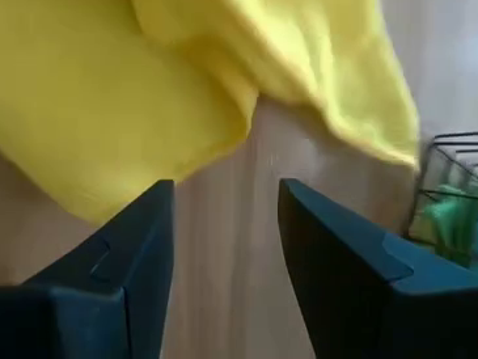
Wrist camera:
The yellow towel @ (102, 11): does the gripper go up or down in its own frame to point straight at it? Up.
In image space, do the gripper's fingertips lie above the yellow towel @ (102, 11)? No.
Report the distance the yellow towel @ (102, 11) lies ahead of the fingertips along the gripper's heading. ~5 cm.
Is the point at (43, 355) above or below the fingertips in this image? Below.
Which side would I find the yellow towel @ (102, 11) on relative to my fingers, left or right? Left.
